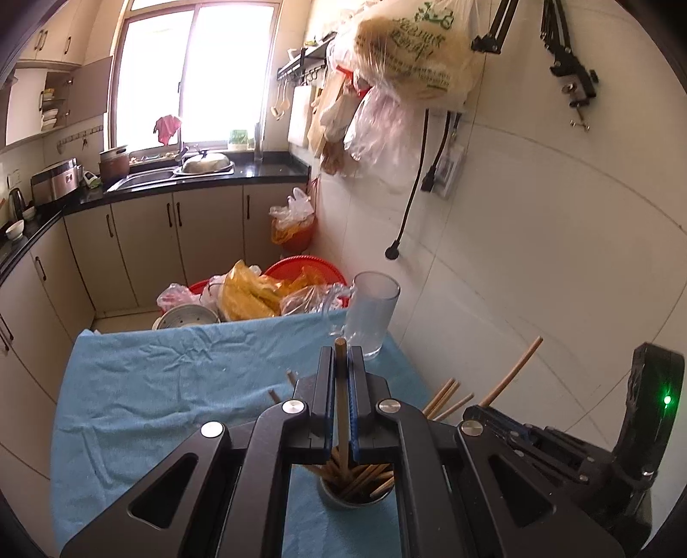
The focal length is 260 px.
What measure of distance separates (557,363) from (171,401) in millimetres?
619

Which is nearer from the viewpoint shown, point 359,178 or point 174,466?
point 174,466

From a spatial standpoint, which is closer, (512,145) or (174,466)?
(174,466)

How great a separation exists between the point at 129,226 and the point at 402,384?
1417 millimetres

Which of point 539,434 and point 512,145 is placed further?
point 512,145

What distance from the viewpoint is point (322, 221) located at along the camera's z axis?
1175 mm

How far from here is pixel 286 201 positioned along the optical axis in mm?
1312

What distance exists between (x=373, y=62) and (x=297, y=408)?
0.494 meters

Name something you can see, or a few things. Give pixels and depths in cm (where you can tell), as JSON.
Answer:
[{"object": "black cable", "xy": [411, 193]}, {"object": "pink cloth", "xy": [167, 127], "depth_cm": 107.0}, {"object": "steel sink", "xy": [146, 178], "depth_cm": 109.4}, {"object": "domed metal lid", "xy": [206, 163], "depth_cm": 117.6}]

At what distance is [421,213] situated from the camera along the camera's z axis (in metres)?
0.576

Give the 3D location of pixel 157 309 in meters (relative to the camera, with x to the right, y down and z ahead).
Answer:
(-1.142, 0.148, 1.350)

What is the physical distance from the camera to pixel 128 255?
109.2 centimetres

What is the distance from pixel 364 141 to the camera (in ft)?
1.711

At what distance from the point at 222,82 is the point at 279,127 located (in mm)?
552

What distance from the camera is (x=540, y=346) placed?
13.03 inches

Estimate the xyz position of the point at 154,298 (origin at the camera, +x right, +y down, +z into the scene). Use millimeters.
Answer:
(-1129, 76, 1302)

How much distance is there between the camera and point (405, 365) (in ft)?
1.598

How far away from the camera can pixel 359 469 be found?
251 mm
